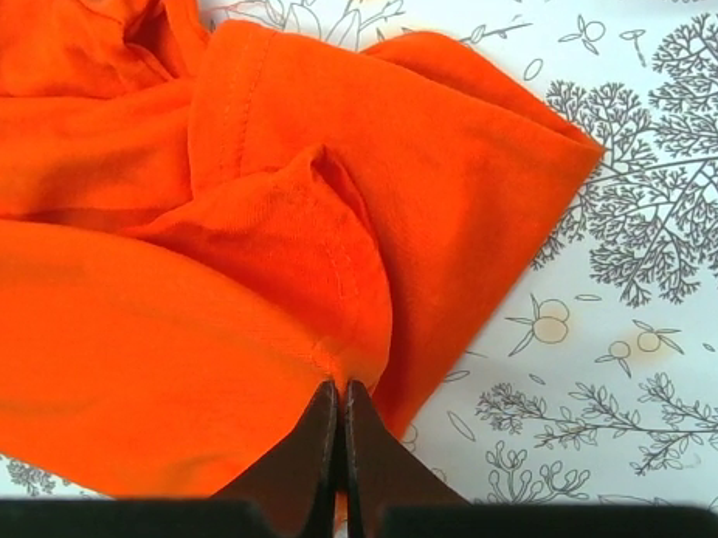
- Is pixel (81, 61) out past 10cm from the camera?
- yes
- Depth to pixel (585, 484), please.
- 20.4cm
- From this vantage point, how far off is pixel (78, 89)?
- 22.7cm
